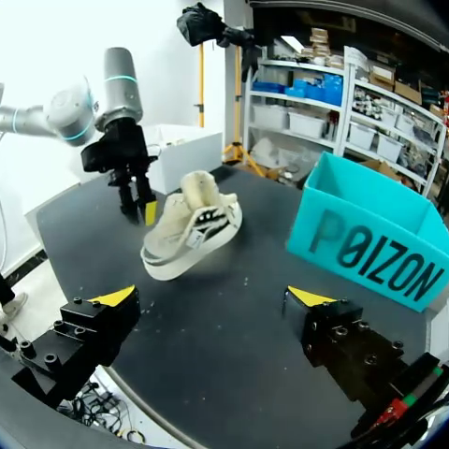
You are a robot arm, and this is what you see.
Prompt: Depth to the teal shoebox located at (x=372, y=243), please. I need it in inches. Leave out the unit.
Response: 10.3

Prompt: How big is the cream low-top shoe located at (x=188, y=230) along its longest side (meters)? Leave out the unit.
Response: 0.206

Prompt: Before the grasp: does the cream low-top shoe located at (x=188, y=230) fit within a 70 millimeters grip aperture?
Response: no

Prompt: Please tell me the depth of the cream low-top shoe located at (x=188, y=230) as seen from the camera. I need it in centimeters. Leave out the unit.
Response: 34.3

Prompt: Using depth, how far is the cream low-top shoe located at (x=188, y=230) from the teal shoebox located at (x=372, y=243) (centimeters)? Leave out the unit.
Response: 33.2

